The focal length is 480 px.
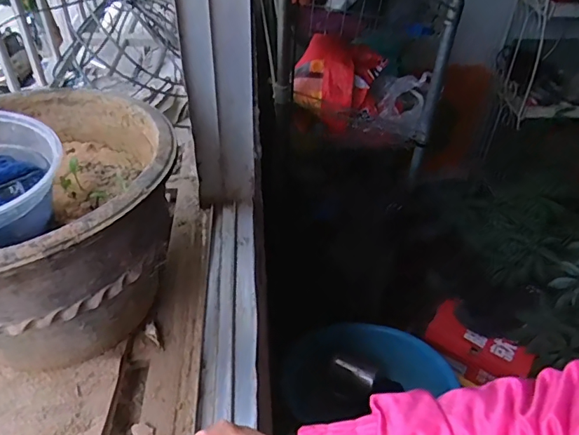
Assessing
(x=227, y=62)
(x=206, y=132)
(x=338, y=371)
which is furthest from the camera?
(x=338, y=371)

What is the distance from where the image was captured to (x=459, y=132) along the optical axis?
183.3 cm

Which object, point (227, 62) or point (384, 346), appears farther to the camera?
point (384, 346)

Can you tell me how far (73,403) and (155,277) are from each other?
0.166m

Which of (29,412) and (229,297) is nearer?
(29,412)

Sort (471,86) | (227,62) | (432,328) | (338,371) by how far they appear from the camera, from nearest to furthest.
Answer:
1. (227,62)
2. (338,371)
3. (432,328)
4. (471,86)

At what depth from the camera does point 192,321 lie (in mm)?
565

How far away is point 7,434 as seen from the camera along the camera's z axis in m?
0.452

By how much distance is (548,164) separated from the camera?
1.525m

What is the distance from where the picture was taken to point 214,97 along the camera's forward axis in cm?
60.4

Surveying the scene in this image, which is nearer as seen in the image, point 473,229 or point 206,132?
point 206,132

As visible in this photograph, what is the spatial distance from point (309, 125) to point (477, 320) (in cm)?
65.3

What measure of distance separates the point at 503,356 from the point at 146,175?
1068 mm

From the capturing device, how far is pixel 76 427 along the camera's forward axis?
0.456 metres

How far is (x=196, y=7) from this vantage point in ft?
1.739

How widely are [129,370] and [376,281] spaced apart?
776mm

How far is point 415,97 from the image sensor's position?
1.045m

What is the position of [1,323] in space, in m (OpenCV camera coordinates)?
(-0.244, 0.090, 0.410)

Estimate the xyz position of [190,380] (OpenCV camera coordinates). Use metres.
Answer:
(-0.105, 0.172, 0.509)

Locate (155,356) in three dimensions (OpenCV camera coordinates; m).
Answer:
(-0.147, 0.152, 0.529)

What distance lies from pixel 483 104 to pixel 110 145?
57.17 inches

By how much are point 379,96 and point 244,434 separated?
80.5cm

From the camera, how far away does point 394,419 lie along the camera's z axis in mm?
333
